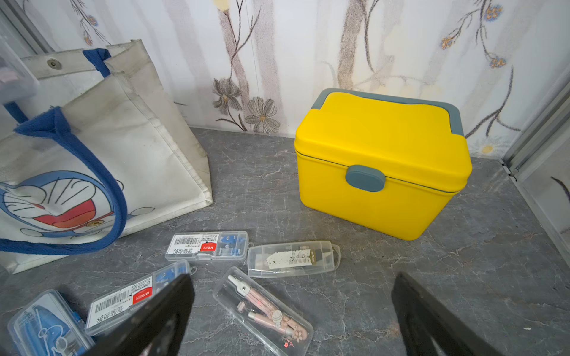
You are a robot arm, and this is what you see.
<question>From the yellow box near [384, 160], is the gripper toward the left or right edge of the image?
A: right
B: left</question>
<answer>B</answer>
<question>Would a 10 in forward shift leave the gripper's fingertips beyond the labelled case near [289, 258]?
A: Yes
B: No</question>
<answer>A</answer>
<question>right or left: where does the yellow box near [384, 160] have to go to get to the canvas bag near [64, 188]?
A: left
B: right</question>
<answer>A</answer>
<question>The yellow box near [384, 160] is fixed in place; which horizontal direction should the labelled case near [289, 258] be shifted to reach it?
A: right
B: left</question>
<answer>A</answer>
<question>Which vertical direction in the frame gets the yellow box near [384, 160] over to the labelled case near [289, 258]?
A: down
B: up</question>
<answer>A</answer>
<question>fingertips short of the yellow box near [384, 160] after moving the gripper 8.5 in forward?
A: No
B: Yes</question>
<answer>A</answer>
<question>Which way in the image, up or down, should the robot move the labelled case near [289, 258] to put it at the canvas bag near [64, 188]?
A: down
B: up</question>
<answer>B</answer>
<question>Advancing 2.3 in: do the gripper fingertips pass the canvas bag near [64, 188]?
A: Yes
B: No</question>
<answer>B</answer>
